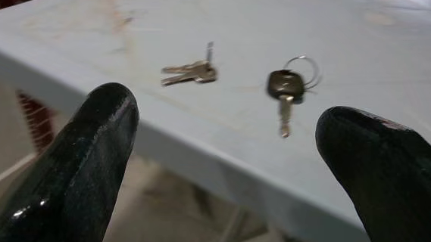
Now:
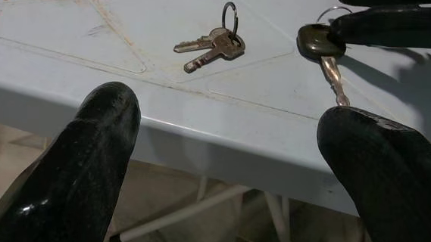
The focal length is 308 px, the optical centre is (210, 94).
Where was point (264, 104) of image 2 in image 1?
[210, 115]
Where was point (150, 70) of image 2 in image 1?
[138, 80]
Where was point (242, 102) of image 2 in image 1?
[193, 110]
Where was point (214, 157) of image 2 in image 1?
[159, 144]
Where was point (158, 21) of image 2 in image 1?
[162, 52]
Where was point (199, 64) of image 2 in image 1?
[173, 82]
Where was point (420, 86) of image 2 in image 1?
hidden
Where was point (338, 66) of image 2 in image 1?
[292, 104]
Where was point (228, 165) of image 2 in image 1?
[169, 152]
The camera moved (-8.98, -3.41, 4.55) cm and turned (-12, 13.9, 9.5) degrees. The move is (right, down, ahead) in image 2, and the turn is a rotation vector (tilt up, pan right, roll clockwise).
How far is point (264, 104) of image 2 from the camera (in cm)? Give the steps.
In image 1: (210, 115)
Lens distortion: small
With the camera's turn undone = (210, 115) rotated by (12, -13.9, -9.5) degrees = (132, 56)
Shift in x = 132 − 264 = -132 px
Pixels from centre = 132 − 210 = -78 px
Depth = (focal length × move right − pixels from centre × move ahead) ÷ shift = (308 × (-8.98) − (-78) × 4.55) ÷ (-132) = (-2765.84 − (-354.9)) ÷ (-132) = -2410.94 ÷ (-132) = 18.3 cm
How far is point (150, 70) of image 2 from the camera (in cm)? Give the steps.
In image 1: (138, 80)
Lens distortion: small
With the camera's turn undone = (138, 80) rotated by (12, -13.9, -9.5) degrees = (42, 30)
Shift in x = 42 − 150 = -108 px
Pixels from centre = 42 − 210 = -168 px
Depth = (focal length × move right − pixels from centre × move ahead) ÷ shift = (308 × (-8.98) − (-168) × 4.55) ÷ (-108) = (-2765.84 − (-764.4)) ÷ (-108) = -2001.44 ÷ (-108) = 18.5 cm
